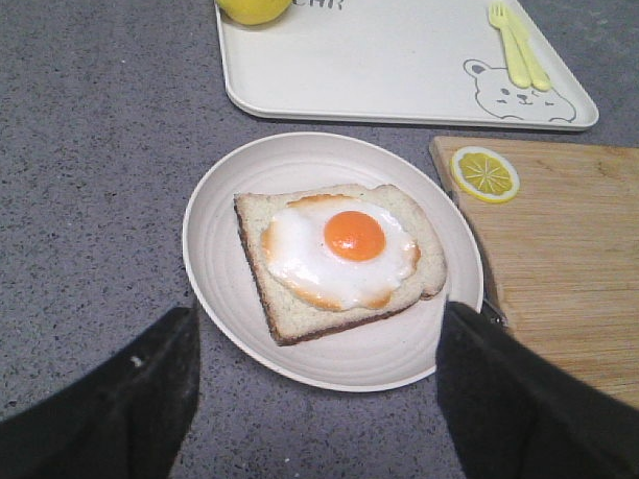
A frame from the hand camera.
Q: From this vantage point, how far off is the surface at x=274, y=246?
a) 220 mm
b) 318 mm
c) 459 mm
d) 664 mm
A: b)
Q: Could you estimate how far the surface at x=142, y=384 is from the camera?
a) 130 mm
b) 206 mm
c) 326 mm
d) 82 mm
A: d)
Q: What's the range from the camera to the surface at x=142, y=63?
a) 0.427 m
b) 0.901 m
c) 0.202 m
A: a)
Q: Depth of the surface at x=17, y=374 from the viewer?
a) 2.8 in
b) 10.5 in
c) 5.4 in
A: b)
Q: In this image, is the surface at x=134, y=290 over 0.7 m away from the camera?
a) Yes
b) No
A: b)
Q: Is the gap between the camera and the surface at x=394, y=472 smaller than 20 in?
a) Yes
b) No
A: a)
